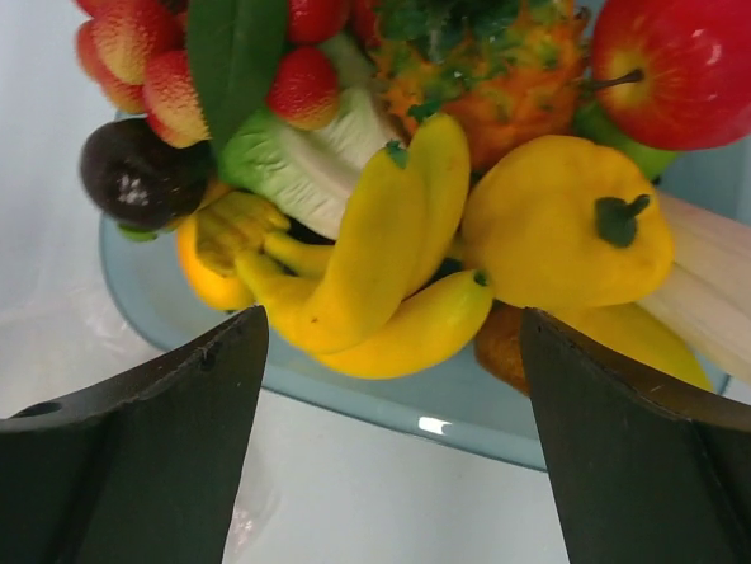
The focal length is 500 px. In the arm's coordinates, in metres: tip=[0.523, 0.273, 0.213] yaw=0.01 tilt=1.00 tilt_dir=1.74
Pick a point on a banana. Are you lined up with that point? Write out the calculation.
Banana: at (434, 323)
Where the gripper would land if lowered vertically: (431, 314)
Error right in the image ≈ 0.001 m
Error up in the image ≈ -0.003 m
Image right, in the arm's axes = (cos(yaw), sin(yaw)) = (cos(0.01), sin(0.01)) = (1.000, 0.010)
Image up, in the arm's axes = (-sin(yaw), cos(yaw)) = (-0.010, 1.000)
Move = error right · image right + error up · image up = 0.001 · (1.000, 0.010) + (-0.003) · (-0.010, 1.000) = (0.001, -0.003) m
Goal = tip + move = (0.523, 0.273) + (0.001, -0.003) = (0.524, 0.270) m
Distance to move = √(0.001² + (-0.003)²) = 0.003 m
Lined up (within 0.02 m)? 0.003 < 0.02, so yes
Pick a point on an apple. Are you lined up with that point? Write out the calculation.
Apple: at (693, 40)
Where the gripper would land if lowered vertically: (431, 314)
Error right in the image ≈ 0.100 m
Error up in the image ≈ 0.097 m
Image right, in the arm's axes = (cos(yaw), sin(yaw)) = (cos(0.01), sin(0.01)) = (1.000, 0.010)
Image up, in the arm's axes = (-sin(yaw), cos(yaw)) = (-0.010, 1.000)
Move = error right · image right + error up · image up = 0.100 · (1.000, 0.010) + 0.097 · (-0.010, 1.000) = (0.099, 0.098) m
Goal = tip + move = (0.523, 0.273) + (0.099, 0.098) = (0.622, 0.371) m
Distance to move = √(0.099² + 0.098²) = 0.139 m
Lined up (within 0.02 m)? 0.139 ≥ 0.02, so no
